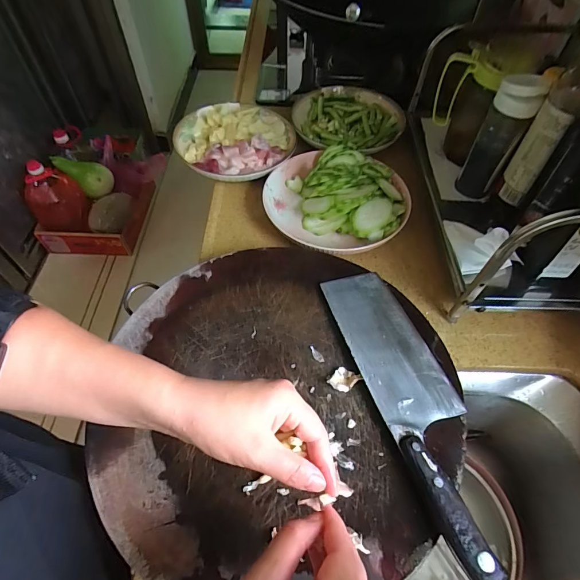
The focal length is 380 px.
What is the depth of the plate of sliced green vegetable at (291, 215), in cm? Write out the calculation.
Edge pixels: (263, 185), (407, 221)
Real span: about 21.6 cm
Apparent span = sqrt((407 - 263)^2 + (221 - 185)^2) = 148 px
Depth = focal length * real span / apparent span = 380 * 21.6 / 148 = 55.5 cm
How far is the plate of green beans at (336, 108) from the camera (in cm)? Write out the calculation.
Edge pixels: (291, 112), (406, 124)
Real span: about 20.1 cm
Apparent span = sqrt((406 - 291)^2 + (124 - 112)^2) = 116 px
Depth = focal length * real span / apparent span = 380 * 20.1 / 116 = 65.8 cm
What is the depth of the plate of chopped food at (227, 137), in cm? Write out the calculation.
Edge pixels: (173, 142), (296, 142)
Real span: about 20.4 cm
Apparent span = 296 - 173 = 123 px
Depth = focal length * real span / apparent span = 380 * 20.4 / 123 = 63.0 cm
